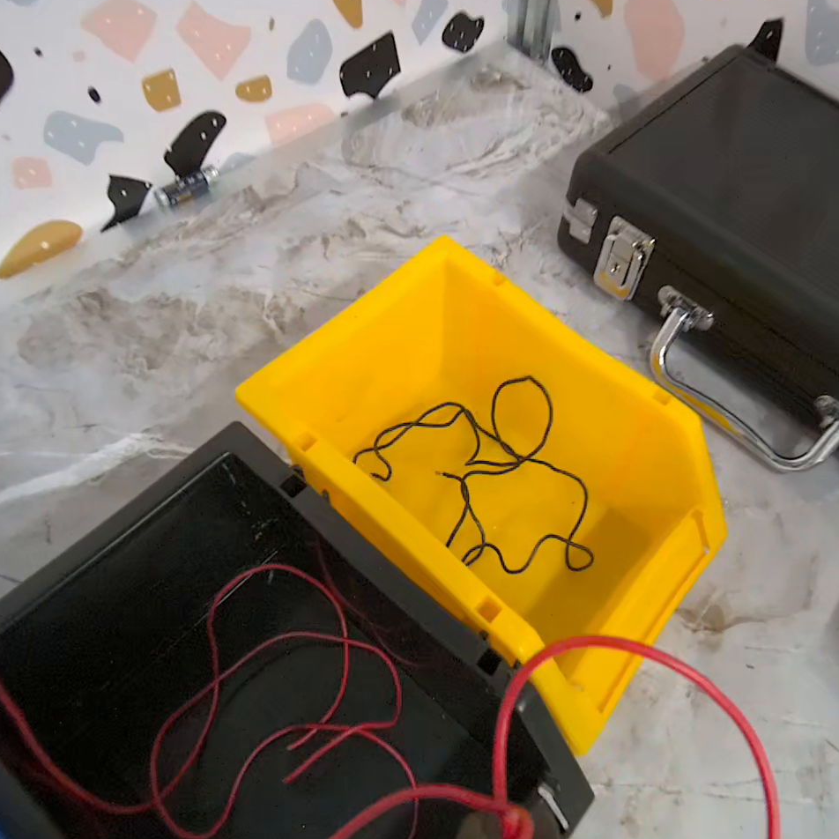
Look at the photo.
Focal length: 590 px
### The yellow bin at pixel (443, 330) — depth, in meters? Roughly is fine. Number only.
0.29

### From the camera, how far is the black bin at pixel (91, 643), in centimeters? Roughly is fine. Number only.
21

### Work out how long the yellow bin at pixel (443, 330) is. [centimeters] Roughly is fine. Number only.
19

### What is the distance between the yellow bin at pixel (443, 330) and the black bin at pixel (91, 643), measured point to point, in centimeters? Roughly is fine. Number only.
19

